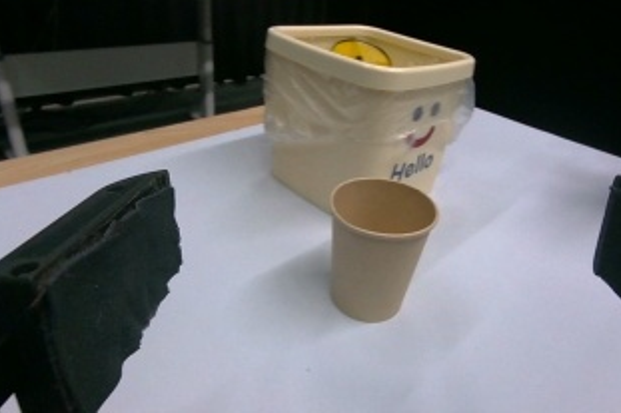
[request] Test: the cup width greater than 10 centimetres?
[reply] No
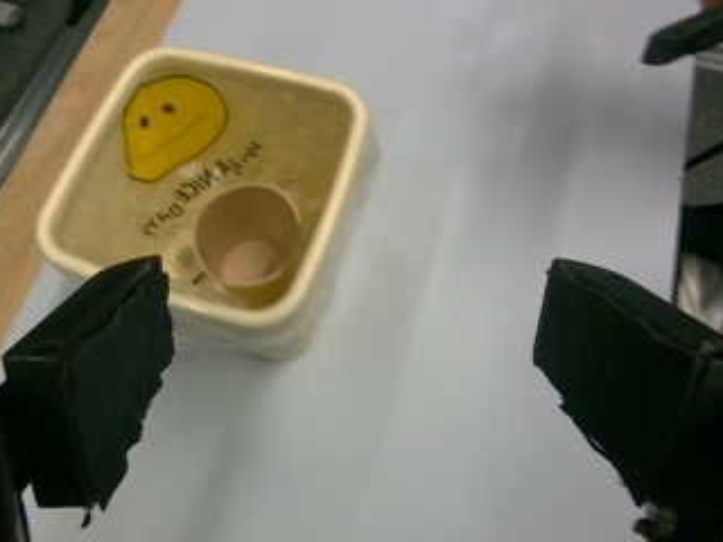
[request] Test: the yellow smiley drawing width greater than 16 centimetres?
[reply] No
